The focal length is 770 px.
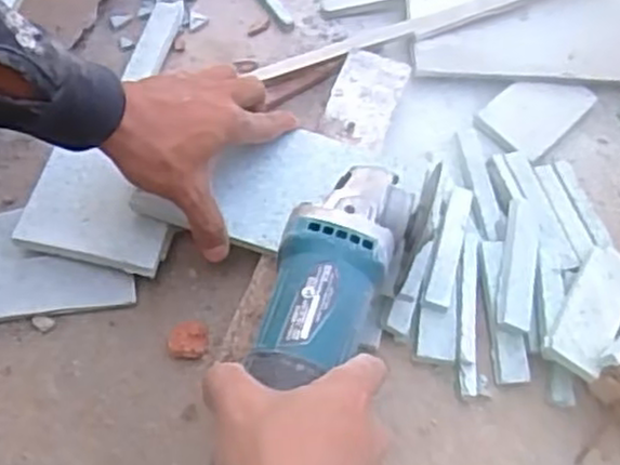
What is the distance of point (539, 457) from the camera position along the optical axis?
51.3 centimetres

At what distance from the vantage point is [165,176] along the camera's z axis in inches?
17.97

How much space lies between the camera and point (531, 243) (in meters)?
0.563

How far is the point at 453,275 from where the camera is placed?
21.66 inches

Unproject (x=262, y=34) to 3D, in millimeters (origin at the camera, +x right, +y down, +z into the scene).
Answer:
(-41, -172, 669)

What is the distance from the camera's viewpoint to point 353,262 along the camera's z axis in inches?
17.30

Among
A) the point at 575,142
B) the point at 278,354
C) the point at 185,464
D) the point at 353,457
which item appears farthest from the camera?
the point at 575,142

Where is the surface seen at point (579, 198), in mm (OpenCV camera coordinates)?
(211, -27, 615)

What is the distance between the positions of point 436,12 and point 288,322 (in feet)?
1.163

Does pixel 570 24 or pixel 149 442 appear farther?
pixel 570 24

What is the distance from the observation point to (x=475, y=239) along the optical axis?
572mm

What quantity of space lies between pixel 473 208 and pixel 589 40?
201 mm

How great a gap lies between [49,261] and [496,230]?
1.049 ft

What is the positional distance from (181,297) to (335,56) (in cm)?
23.7

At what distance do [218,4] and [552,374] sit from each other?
41.6 cm

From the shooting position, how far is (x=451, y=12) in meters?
0.656

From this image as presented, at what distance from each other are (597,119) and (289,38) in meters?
0.270

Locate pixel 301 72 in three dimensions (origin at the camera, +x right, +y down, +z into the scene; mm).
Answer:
(-7, -130, 630)

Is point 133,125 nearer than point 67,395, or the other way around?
point 133,125

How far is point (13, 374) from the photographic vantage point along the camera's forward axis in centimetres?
50.3

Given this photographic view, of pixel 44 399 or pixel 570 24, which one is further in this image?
pixel 570 24

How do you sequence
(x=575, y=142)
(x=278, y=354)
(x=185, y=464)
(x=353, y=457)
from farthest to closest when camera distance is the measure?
(x=575, y=142) → (x=185, y=464) → (x=278, y=354) → (x=353, y=457)

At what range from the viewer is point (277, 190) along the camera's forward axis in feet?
1.746
